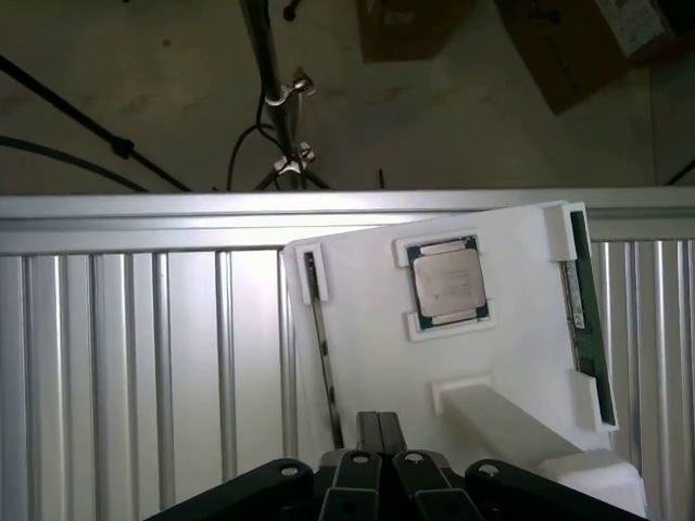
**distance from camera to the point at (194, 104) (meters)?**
approx. 1.095m

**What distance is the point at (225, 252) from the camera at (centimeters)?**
approx. 27.6cm

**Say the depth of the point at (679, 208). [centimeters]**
approx. 30.2cm

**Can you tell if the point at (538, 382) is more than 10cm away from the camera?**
yes

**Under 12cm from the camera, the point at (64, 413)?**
no

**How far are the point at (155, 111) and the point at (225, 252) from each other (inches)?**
approx. 38.9in

